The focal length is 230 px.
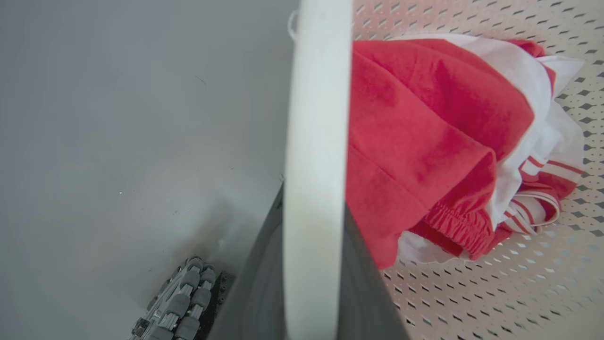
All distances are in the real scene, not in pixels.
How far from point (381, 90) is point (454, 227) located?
100 mm

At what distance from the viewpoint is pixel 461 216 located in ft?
0.488

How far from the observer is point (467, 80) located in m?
0.141

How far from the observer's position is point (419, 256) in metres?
0.189

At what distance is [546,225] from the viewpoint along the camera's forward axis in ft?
0.645

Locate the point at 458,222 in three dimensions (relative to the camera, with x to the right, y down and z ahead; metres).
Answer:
(0.102, 0.039, 0.148)

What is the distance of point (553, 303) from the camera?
5.73 inches

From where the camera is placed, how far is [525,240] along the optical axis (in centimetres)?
19.7

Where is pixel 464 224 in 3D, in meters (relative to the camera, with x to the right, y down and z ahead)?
(0.107, 0.041, 0.150)

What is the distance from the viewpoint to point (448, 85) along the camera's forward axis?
146mm

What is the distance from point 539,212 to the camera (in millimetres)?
192

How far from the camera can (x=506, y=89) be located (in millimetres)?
138

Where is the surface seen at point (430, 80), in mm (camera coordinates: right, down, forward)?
(82, -52, 147)
